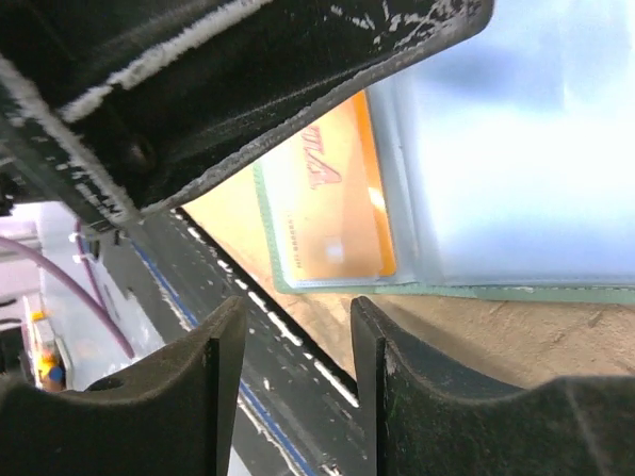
the orange-gold card at <321, 176> observed depth ... 6 inches
